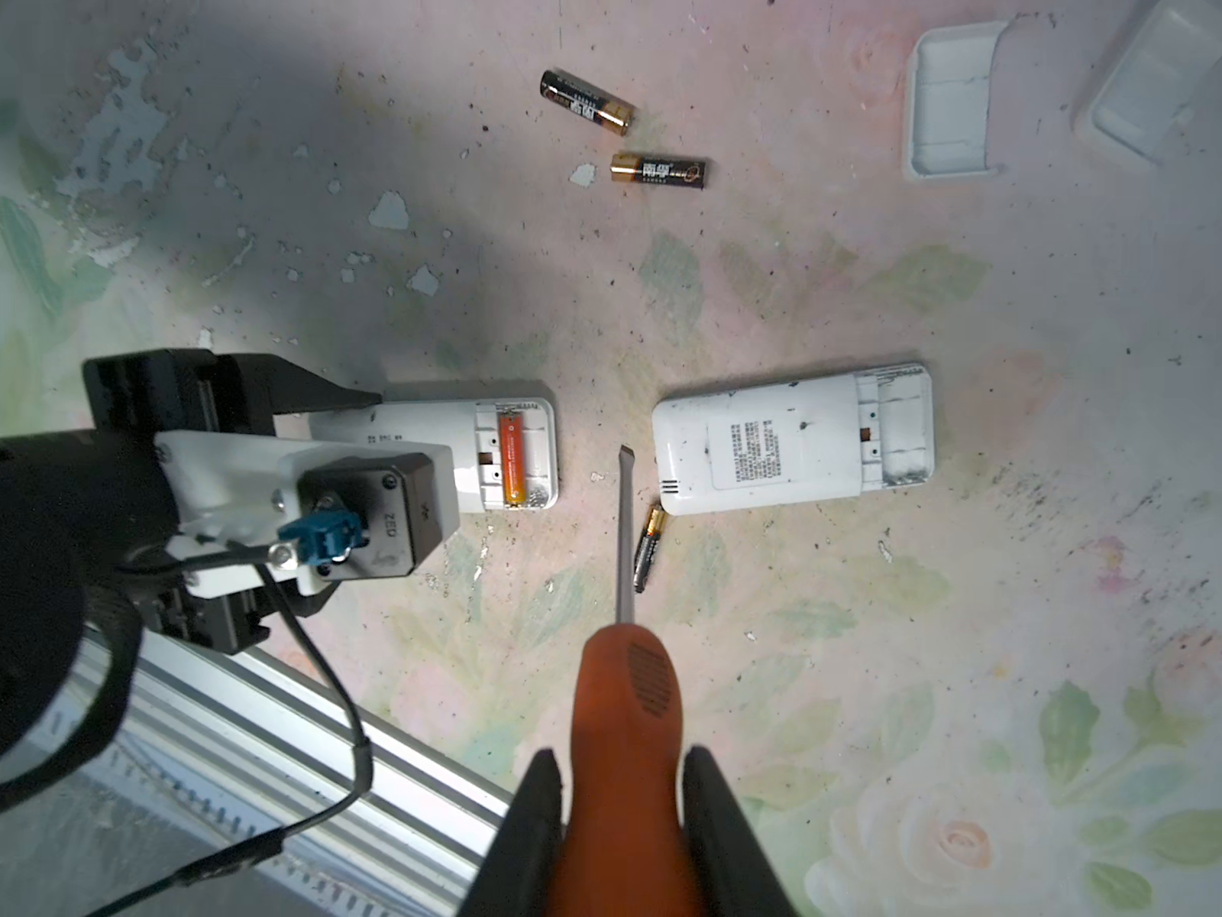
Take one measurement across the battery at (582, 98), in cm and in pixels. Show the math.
Actual size ≈ 4.5 cm
Edge pixels: (541, 78), (630, 122)
Size in pixels = √((630 − 541)² + (122 − 78)²) = 99 px
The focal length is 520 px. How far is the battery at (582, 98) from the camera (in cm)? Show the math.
Distance = focal length × actual size / size in pixels = 520 × 4.5 / 99 = 23.6 cm
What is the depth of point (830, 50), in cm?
23.1
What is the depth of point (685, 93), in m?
0.240
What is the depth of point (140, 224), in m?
0.279
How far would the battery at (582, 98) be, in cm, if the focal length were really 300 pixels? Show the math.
Distance = focal length × actual size / size in pixels = 300 × 4.5 / 99 = 13.6 cm
